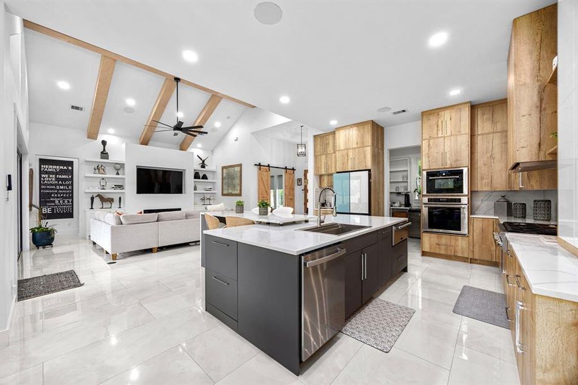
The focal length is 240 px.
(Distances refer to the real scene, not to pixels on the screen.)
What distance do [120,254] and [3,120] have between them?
11.1ft

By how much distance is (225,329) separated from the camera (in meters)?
2.16

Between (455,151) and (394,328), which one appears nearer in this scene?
(394,328)

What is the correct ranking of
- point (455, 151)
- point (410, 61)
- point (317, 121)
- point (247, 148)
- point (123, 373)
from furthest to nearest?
point (247, 148) > point (317, 121) > point (455, 151) > point (410, 61) > point (123, 373)

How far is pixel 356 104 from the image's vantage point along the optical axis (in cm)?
440

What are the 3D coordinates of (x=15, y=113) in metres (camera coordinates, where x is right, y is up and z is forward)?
(-3.26, 0.94, 2.84)

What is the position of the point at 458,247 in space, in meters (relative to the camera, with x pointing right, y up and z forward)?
(3.03, -0.98, 4.27)

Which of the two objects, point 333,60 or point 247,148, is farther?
point 247,148

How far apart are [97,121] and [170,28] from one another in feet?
20.5

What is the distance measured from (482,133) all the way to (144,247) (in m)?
6.73

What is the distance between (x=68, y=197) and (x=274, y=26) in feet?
26.3

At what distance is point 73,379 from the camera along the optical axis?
1578 millimetres

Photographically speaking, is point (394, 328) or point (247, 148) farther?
point (247, 148)

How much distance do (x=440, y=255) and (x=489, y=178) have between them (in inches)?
64.0

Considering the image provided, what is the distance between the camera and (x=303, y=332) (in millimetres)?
1624

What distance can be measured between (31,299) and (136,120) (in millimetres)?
6312

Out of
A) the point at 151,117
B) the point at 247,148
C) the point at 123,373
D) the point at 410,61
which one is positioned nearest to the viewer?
the point at 123,373

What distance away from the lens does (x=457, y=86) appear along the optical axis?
363cm

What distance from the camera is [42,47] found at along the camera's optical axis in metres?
4.92

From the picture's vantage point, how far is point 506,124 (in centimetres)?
412

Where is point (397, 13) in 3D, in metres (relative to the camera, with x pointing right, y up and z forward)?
(1.00, 1.64, 2.19)

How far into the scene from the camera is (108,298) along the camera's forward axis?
2.81 metres

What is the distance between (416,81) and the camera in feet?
11.5
